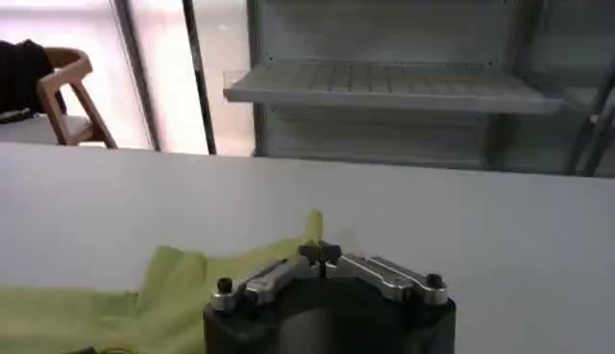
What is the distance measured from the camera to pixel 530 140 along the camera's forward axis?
1091 mm

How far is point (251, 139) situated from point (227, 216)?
134.6 centimetres

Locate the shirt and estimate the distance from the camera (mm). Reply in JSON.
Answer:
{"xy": [96, 309], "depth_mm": 209}

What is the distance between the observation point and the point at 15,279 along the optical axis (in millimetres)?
229

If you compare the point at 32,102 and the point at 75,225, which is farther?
the point at 32,102

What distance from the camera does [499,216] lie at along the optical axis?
29.0cm

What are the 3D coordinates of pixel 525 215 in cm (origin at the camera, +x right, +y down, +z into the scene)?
(19.8, 3.0, 29.2)

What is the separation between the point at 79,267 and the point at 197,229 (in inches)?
3.50

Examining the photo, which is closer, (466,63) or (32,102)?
(466,63)

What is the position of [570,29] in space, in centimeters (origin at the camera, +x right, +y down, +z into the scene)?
(73.5, -43.6, 89.4)

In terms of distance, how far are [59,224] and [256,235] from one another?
0.592 ft

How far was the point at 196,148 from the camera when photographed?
1.76 meters

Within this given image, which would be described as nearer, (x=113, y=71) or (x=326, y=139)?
(x=326, y=139)

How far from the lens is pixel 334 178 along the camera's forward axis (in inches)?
13.84

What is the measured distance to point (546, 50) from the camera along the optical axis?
3.142 ft

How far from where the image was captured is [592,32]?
854 mm

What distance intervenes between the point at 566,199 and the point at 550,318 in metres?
0.17

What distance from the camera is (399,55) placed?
1.15m
